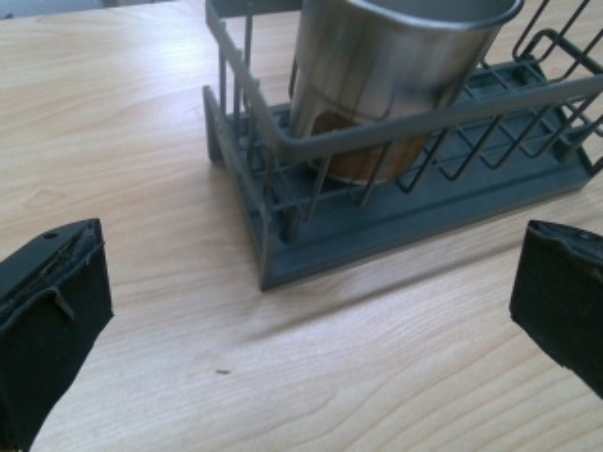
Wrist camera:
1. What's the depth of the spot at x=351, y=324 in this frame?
Approximately 0.209 m.
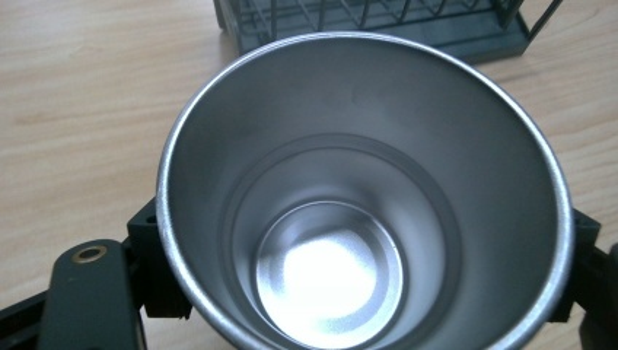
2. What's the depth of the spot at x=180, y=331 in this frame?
Approximately 0.140 m.
